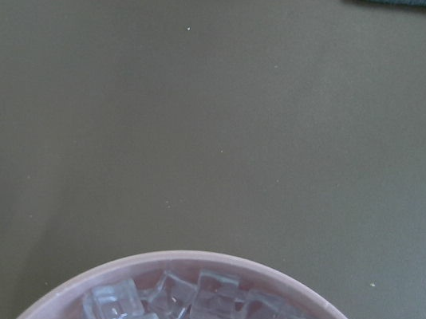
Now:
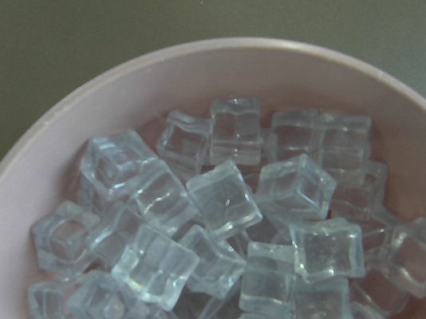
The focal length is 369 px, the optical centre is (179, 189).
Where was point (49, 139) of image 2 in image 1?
[61, 295]
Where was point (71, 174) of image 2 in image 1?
[75, 305]
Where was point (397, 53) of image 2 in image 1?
[390, 226]
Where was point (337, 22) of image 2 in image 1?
[340, 188]
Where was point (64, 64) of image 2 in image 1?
[99, 179]
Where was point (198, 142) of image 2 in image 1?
[183, 298]
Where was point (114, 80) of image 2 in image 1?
[117, 266]
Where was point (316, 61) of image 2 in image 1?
[279, 279]
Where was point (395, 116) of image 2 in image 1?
out of view
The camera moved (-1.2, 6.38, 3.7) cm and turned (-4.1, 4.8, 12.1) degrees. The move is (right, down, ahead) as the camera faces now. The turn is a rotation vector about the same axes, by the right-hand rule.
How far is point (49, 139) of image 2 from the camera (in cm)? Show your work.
Same point in image 1: (61, 295)
Lens distortion: small
Without the rotation = (61, 295) rotated by (4.1, -4.8, -12.1) degrees = (52, 295)
Disparity in y = 295 − 139 = 156 px
Pixels from centre = 295 − 189 = 106 px
Depth = (focal length × move down − pixels from centre × move ahead) ÷ disparity = (369 × 6.38 − 106 × 3.7) ÷ 156 = (2354.22 − 392.2) ÷ 156 = 1962.02 ÷ 156 = 12.6 cm
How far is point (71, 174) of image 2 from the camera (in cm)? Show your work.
Same point in image 1: (75, 305)
Lens distortion: small
Without the rotation = (75, 305) rotated by (4.1, -4.8, -12.1) degrees = (68, 302)
Disparity in y = 302 − 174 = 128 px
Pixels from centre = 302 − 189 = 113 px
Depth = (focal length × move down − pixels from centre × move ahead) ÷ disparity = (369 × 6.38 − 113 × 3.7) ÷ 128 = (2354.22 − 418.1) ÷ 128 = 1936.12 ÷ 128 = 15.1 cm
